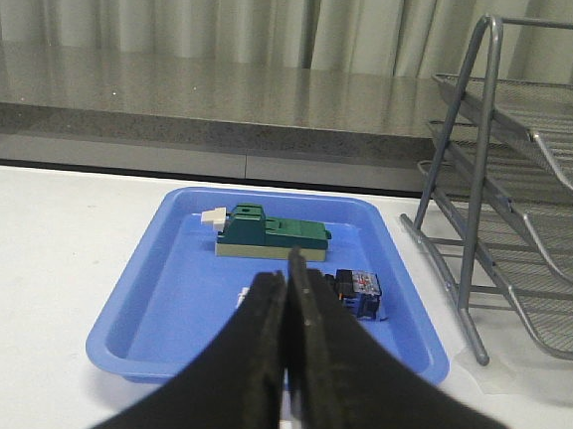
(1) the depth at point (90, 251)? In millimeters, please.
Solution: I'd say 521 mm.
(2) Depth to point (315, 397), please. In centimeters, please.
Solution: Close to 7.2 cm.
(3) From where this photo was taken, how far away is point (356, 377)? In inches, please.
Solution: Estimated at 2.9 in.
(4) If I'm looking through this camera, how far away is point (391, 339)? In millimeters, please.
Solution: About 428 mm.
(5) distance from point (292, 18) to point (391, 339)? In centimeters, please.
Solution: That's roughly 101.8 cm.
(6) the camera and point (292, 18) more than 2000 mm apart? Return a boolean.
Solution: false
